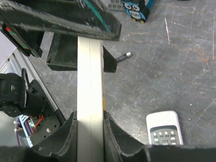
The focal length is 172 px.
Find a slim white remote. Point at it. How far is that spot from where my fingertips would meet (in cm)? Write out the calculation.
Where the fingertips would meet: pixel (91, 115), depth ≈ 14.9 cm
Slim white remote: pixel (89, 79), depth ≈ 13.1 cm
Ahead = object depth − fingertip depth = 13.1 − 14.9 = -1.8 cm
Right of the fingertips ≈ -0.1 cm
Down from the fingertips ≈ -2.9 cm
Total distance = √(ahead² + right² + down²) = √((-1.8)² + (-0.1)² + (-2.9)²) = 3.4 cm
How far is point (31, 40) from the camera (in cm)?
15.9
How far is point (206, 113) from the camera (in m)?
0.288
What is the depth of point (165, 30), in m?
0.373
